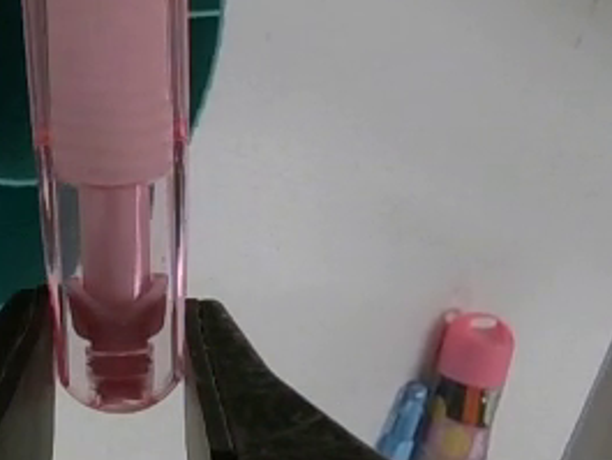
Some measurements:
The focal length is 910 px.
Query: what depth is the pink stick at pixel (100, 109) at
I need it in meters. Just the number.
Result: 0.136
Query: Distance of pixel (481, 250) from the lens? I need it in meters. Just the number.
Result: 0.602
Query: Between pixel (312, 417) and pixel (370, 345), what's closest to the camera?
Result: pixel (312, 417)
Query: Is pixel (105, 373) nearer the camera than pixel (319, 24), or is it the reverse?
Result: pixel (105, 373)
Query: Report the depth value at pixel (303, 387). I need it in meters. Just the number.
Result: 0.506
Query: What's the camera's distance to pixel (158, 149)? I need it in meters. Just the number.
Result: 0.140
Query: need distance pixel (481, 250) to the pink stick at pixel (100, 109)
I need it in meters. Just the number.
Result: 0.488
